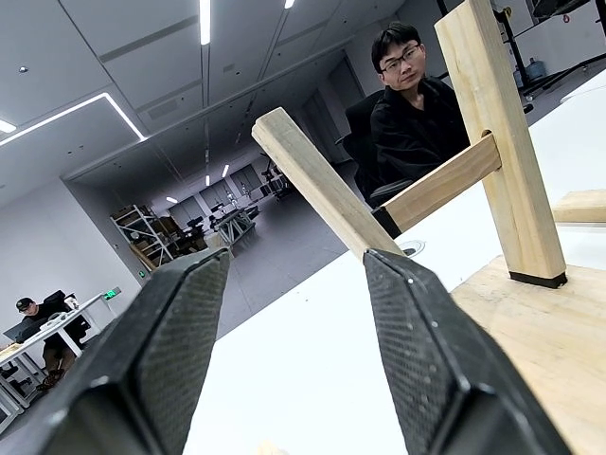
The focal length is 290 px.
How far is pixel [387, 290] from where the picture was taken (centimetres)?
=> Estimated at 7.8 centimetres.
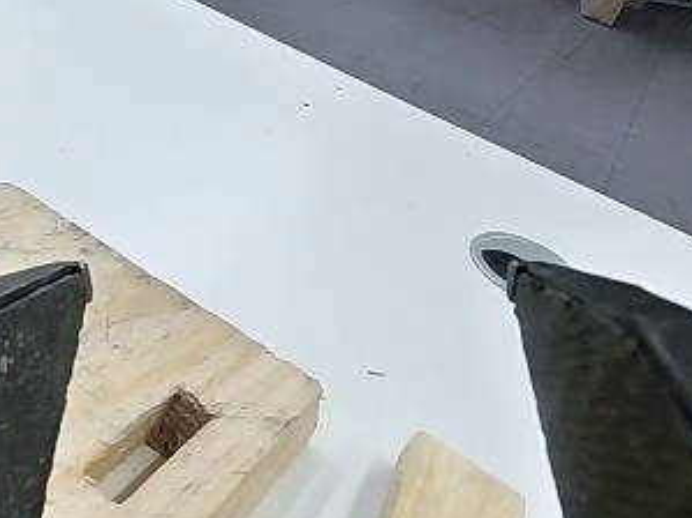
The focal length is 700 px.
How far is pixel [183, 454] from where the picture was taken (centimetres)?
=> Estimated at 17.6 centimetres.
